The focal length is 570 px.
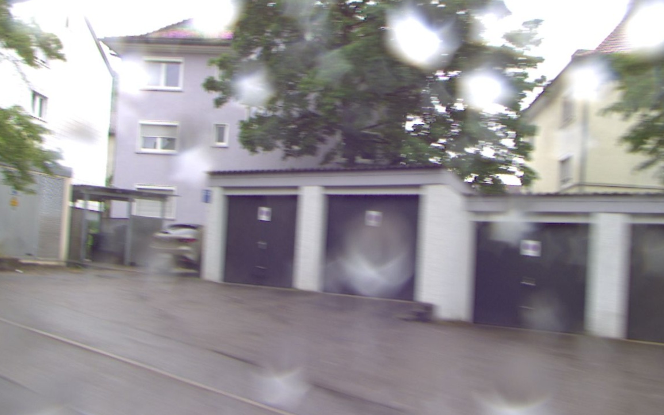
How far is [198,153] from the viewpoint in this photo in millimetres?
25522

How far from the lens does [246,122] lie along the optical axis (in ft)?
73.5

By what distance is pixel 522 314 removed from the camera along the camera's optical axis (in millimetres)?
11505

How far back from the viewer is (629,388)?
20.7 feet

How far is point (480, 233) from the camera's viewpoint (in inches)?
480

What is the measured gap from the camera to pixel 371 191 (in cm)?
1208

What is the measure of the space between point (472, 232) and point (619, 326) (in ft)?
11.0

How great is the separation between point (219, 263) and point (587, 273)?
27.8ft

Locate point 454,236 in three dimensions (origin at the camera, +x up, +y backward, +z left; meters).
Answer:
(-0.58, -11.59, -2.53)

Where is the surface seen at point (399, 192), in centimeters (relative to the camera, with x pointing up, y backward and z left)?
(29, -1173, -140)

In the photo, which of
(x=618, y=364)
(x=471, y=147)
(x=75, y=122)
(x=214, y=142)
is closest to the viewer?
(x=618, y=364)

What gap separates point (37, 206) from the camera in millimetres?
16313

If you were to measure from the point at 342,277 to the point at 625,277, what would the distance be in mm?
5627

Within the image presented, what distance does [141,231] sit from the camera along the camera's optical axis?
19.2 meters

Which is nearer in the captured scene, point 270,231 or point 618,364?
point 618,364

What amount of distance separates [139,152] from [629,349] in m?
21.9

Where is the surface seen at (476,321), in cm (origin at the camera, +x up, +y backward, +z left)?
(-235, -1192, -311)

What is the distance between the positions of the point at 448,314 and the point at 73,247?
12622 millimetres

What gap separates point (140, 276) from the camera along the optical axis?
14514 millimetres

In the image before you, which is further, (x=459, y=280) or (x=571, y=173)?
(x=571, y=173)

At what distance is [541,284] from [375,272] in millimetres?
3436

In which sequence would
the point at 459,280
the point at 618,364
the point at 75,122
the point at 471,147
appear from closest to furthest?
the point at 618,364 < the point at 459,280 < the point at 471,147 < the point at 75,122

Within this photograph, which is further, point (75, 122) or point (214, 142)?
point (75, 122)
